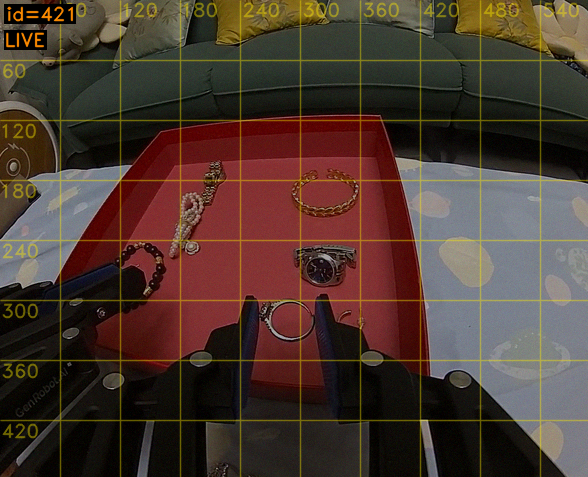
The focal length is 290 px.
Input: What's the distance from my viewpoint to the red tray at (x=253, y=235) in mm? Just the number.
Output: 238
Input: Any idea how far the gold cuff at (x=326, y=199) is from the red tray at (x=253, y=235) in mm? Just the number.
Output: 71
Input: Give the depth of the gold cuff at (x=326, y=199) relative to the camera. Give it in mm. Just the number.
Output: 256
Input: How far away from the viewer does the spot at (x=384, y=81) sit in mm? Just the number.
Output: 639
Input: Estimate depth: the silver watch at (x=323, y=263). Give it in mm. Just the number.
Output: 192
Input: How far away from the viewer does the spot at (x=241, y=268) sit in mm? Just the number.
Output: 217
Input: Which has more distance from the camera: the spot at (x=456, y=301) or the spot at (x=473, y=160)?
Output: spot at (x=473, y=160)
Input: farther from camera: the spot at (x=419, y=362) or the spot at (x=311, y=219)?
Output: spot at (x=311, y=219)
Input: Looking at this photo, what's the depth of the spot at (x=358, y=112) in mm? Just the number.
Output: 732
